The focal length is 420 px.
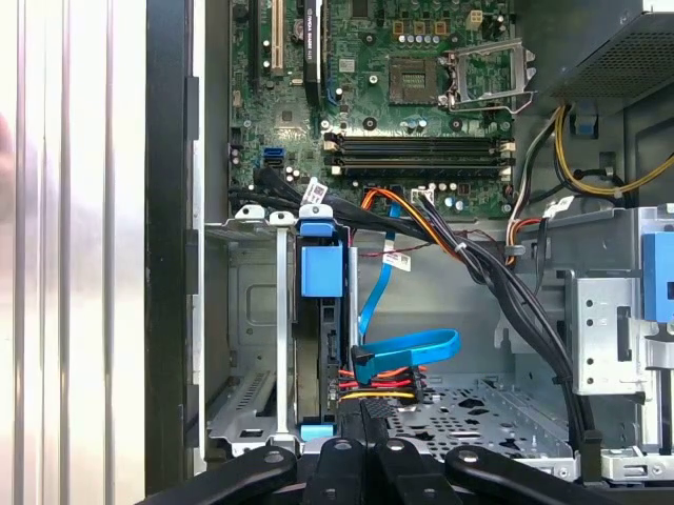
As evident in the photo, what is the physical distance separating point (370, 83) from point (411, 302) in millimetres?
196

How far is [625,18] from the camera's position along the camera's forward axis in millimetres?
236

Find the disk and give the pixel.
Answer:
[318,348]

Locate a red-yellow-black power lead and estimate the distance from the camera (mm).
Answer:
[381,388], 221 mm

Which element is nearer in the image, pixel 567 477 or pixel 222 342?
pixel 567 477

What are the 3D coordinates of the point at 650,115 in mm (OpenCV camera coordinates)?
(263, -120, 345)

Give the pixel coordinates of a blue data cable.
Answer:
(405, 348)

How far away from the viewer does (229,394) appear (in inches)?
11.37

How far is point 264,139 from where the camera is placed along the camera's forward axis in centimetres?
35.6

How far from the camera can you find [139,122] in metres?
0.374

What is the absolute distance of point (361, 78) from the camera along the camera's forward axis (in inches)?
14.19

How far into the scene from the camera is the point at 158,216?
198 millimetres

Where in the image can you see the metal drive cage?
[244,348]

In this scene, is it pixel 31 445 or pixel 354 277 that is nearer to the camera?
pixel 354 277

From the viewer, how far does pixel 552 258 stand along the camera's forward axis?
29.9cm

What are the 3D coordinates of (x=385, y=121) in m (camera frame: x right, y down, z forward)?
(0.044, -0.119, 0.360)

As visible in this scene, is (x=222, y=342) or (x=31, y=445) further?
(x=31, y=445)

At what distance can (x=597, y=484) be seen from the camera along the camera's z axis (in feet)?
0.680

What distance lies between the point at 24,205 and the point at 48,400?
17.6 centimetres

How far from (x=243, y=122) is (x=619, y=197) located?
30.7 centimetres

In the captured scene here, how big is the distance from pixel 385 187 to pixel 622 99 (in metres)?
0.208
